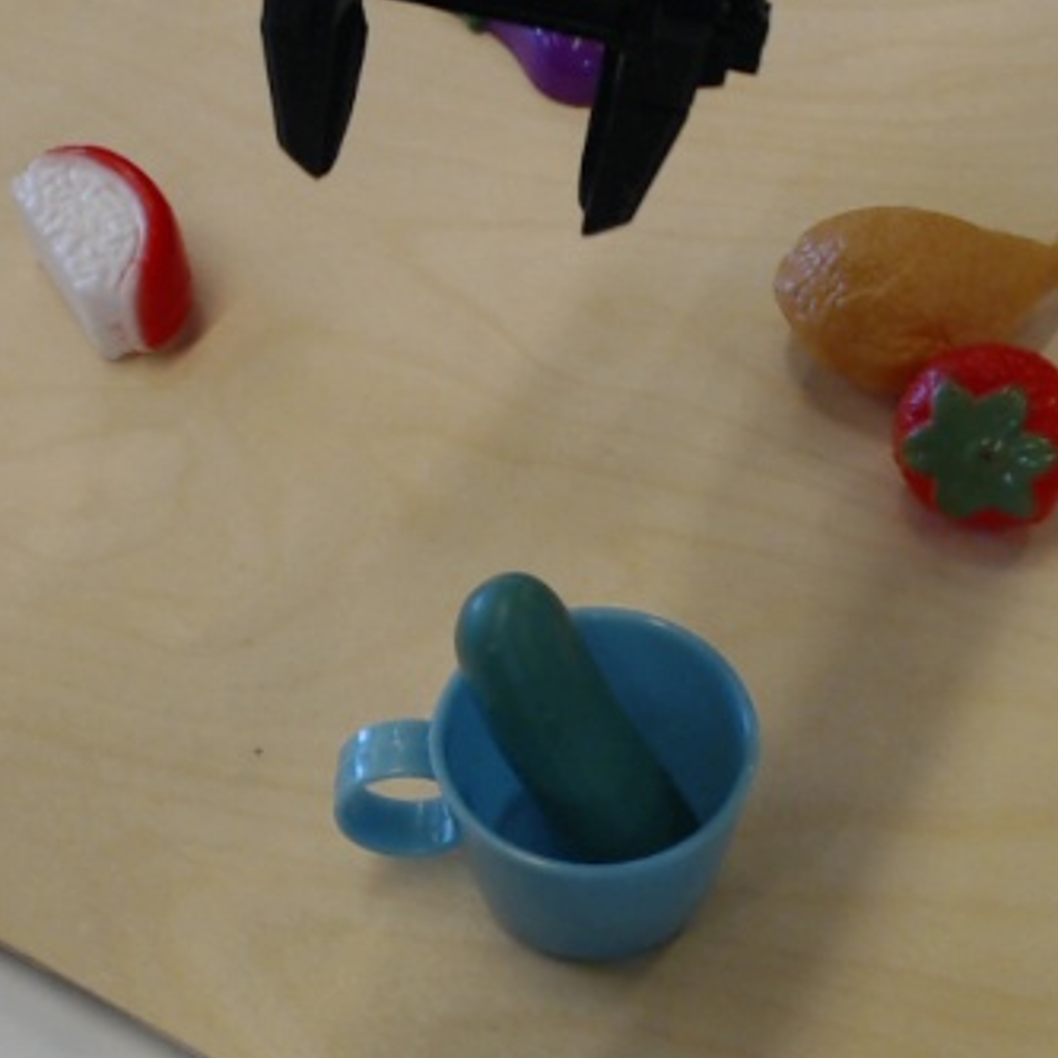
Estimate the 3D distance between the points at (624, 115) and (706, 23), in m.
0.024
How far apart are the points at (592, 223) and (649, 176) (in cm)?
1.7
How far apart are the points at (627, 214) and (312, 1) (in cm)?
7.3
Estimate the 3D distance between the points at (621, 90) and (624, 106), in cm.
0.3
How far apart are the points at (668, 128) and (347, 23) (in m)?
0.065
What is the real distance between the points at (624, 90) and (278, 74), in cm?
6.5
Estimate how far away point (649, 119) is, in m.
0.355
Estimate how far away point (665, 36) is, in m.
0.342
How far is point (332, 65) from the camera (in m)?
0.356
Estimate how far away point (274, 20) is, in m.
0.351
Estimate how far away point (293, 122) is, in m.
0.367
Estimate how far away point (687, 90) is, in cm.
35.0
